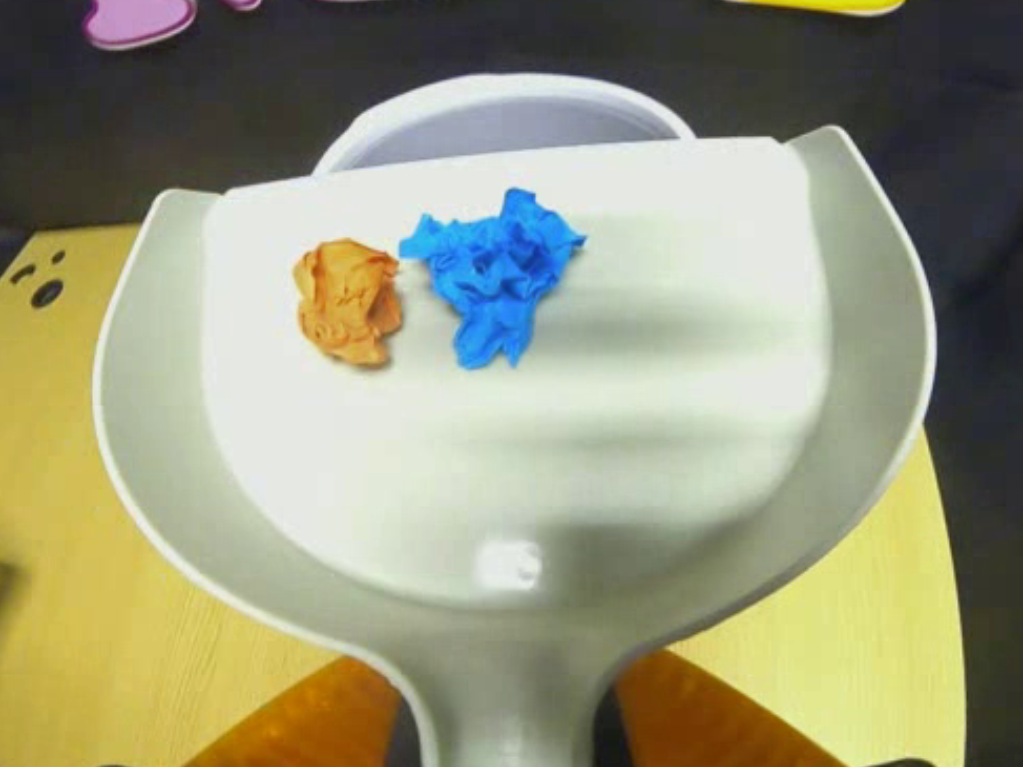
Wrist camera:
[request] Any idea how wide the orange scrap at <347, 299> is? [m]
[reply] Something like 0.027 metres.
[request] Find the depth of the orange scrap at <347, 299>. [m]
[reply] Close to 0.165 metres.
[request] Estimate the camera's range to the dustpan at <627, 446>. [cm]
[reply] About 15.4 centimetres from the camera.
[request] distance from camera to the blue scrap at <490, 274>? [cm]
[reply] 16.8 centimetres or so.
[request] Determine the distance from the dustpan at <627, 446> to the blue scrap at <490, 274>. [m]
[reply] Somewhere around 0.059 metres.
